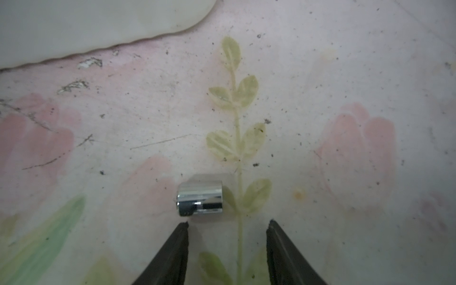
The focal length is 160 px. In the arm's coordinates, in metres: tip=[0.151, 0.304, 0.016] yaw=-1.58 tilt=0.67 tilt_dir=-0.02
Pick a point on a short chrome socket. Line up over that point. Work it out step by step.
Short chrome socket: pixel (199, 198)
Spot straight below the gripper: (226, 228)
Offset right in the picture ≈ -0.016 m
Offset up in the picture ≈ 0.018 m
Picture right, in the arm's axes = (cos(yaw), sin(yaw)) = (cos(-1.58), sin(-1.58)) = (-0.009, -1.000)
Picture up, in the arm's axes = (-sin(yaw), cos(yaw)) = (1.000, -0.009)
Move = offset right × picture right + offset up × picture up = -0.016 × (-0.009, -1.000) + 0.018 × (1.000, -0.009) = (0.018, 0.016) m
Goal = tip + move = (0.151, 0.304) + (0.018, 0.016) = (0.169, 0.320) m
Length of the move = √(0.018² + 0.016²) = 0.024 m
Already lined up (within 0.02 m)? 0.024 ≥ 0.02, so no
